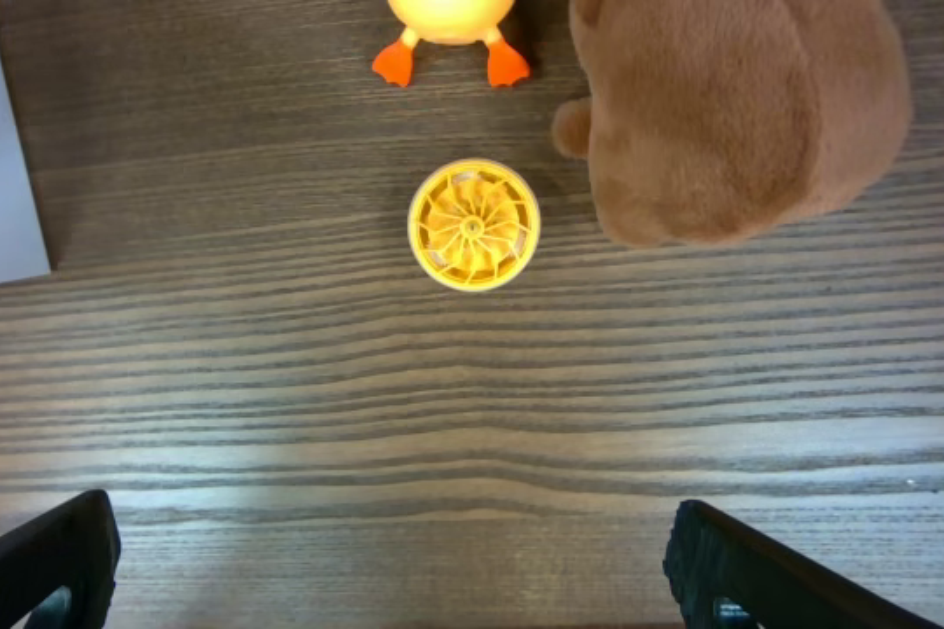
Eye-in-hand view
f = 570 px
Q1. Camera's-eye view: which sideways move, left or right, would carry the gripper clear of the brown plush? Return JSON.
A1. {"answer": "left"}

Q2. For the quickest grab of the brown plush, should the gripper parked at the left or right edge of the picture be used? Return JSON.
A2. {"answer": "right"}

